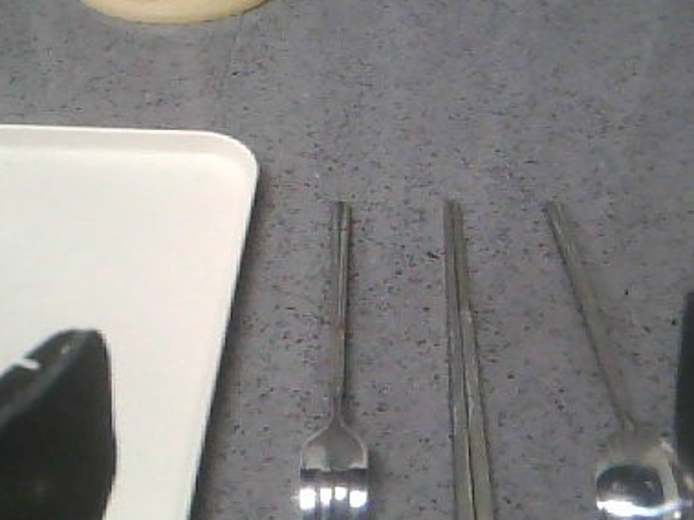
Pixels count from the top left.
Operator: If I add a logo on one half, which half makes it overlap the shiny metal spoon seen at (643, 493), right or left?
Robot: right
Operator: In a left-to-right scan of the image, is the shiny metal spoon seen at (643, 493) met after or before the midpoint?
Robot: after
